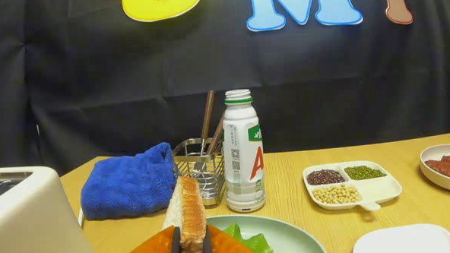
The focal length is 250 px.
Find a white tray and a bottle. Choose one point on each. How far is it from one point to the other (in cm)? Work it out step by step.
White tray: pixel (380, 189), depth ≈ 31.6 cm
Bottle: pixel (242, 124), depth ≈ 34.3 cm
Offset across the image ≈ 27.1 cm
Depth offset = 34.3 − 31.6 = 2.7 cm
Straight-line distance = √(offset across the image² + depth offset²) = √(27.1² + 2.7²) = 27.2 cm
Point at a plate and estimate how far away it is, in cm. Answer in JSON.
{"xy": [293, 242], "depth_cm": 24.6}
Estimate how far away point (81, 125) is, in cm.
85.6
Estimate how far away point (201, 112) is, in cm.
74.3
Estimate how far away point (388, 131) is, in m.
0.62
